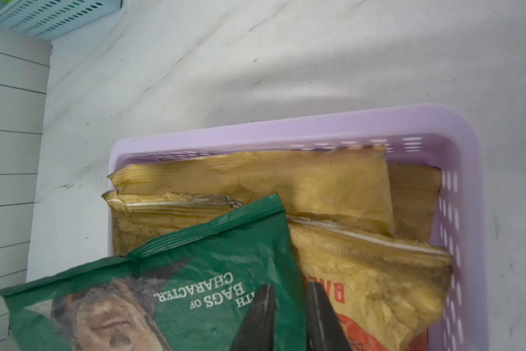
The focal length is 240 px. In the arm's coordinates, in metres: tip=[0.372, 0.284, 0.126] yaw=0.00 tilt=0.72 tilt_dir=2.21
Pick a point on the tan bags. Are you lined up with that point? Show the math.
Tan bags: pixel (327, 188)
Where the gripper would land if lowered straight down: (322, 269)
Error right in the image ≈ 0.002 m
Error up in the image ≈ 0.038 m
Image right, in the arm's axes = (cos(yaw), sin(yaw)) = (cos(0.00), sin(0.00)) = (1.000, 0.000)
Image up, in the arm's axes = (-sin(yaw), cos(yaw)) = (0.000, 1.000)
Move = error right × image right + error up × image up = 0.002 × (1.000, 0.000) + 0.038 × (0.000, 1.000) = (0.002, 0.038) m
New position = tip + move = (0.372, 0.284) + (0.002, 0.038) = (0.374, 0.322) m
Distance to move = √(0.002² + 0.038²) = 0.038 m
Lined up (within 0.02 m)? 0.038 ≥ 0.02, so no
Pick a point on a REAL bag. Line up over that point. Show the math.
REAL bag: pixel (185, 272)
Where the gripper would land if lowered straight down: (322, 269)
Error right in the image ≈ -0.073 m
Error up in the image ≈ -0.007 m
Image right, in the arm's axes = (cos(yaw), sin(yaw)) = (cos(0.00), sin(0.00)) = (1.000, 0.000)
Image up, in the arm's axes = (-sin(yaw), cos(yaw)) = (0.000, 1.000)
Move = error right × image right + error up × image up = -0.073 × (1.000, 0.000) + (-0.007) × (0.000, 1.000) = (-0.073, -0.007) m
New position = tip + move = (0.372, 0.284) + (-0.073, -0.007) = (0.299, 0.277) m
Distance to move = √((-0.073)² + (-0.007)²) = 0.073 m
Already lined up (within 0.02 m)? 0.073 ≥ 0.02, so no
